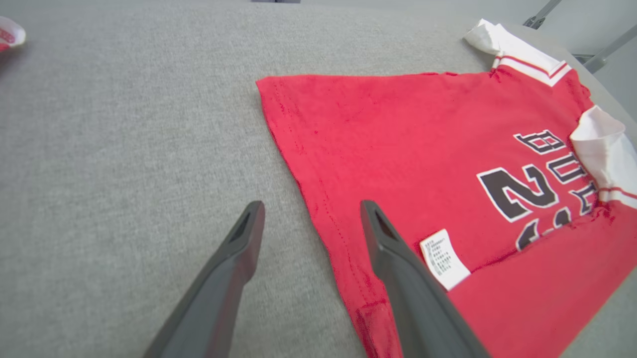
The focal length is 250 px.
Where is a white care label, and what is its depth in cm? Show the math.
Position in the image: (448, 269)
Opposite edges: (430, 236), (457, 283)
Size in pixels = sqrt((457 - 430)^2 + (283 - 236)^2) = 54 px
True size: about 3.1 cm
Distance = focal length * true size / size in pixels = 250 * 3.1 / 54 = 14.4 cm
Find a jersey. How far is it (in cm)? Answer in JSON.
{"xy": [487, 155], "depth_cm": 20.2}
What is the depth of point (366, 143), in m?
0.180
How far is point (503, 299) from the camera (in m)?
0.141
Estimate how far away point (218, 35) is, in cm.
21.1
